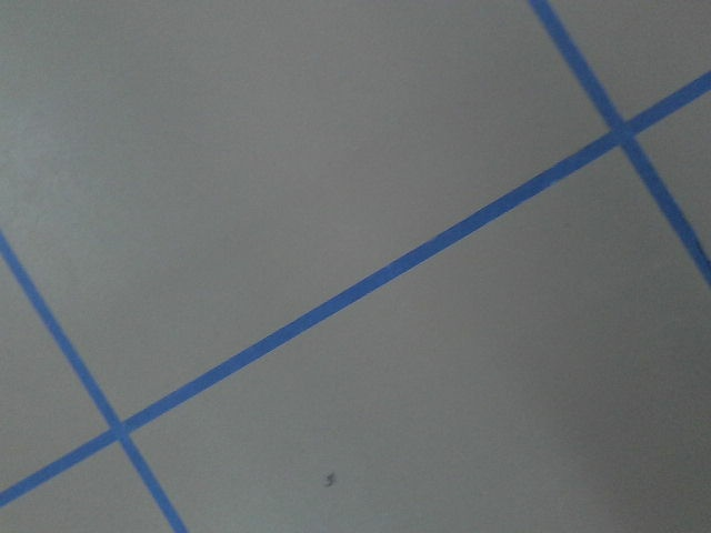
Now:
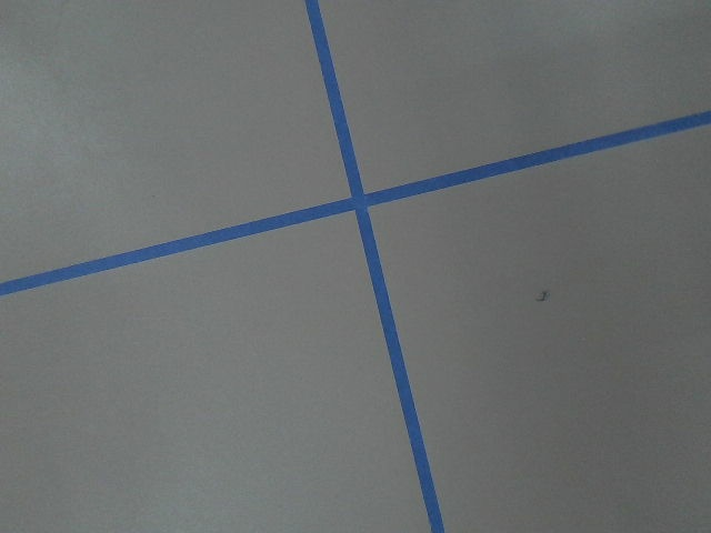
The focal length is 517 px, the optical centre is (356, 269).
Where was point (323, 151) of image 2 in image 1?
[69, 389]
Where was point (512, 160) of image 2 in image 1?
[253, 346]
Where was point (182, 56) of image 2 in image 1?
out of view
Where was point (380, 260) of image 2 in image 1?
[160, 483]
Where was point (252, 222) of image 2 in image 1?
[31, 476]
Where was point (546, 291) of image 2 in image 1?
[332, 474]
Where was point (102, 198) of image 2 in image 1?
out of view
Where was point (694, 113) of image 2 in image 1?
[431, 238]
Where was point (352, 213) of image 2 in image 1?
[116, 444]
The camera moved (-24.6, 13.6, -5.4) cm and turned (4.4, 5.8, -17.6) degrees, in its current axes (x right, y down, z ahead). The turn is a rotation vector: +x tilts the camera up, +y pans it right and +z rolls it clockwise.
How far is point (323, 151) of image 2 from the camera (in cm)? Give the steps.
Match in image 1: (69, 389)
Lens distortion: small
Without the rotation = (69, 389) rotated by (-4.4, -5.8, 17.6) degrees = (-40, 331)
Disparity in x = -40 - 323 = -363 px
Pixels from centre = -40 - 356 = -396 px
Depth = (focal length · move right - pixels from centre · move ahead) / disparity = (517 · (-24.6) - (-396) · (-5.4)) / (-363) = (-12718.2 - 2138.4) / (-363) = -14856.6 / (-363) = 40.9 cm
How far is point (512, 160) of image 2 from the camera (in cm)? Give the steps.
Match in image 1: (253, 346)
Lens distortion: small
Without the rotation = (253, 346) rotated by (-4.4, -5.8, 17.6) degrees = (171, 345)
Disparity in x = 171 - 512 = -341 px
Pixels from centre = 171 - 356 = -185 px
Depth = (focal length · move right - pixels from centre · move ahead) / disparity = (517 · (-24.6) - (-185) · (-5.4)) / (-341) = (-12718.2 - 999) / (-341) = -13717.2 / (-341) = 40.2 cm
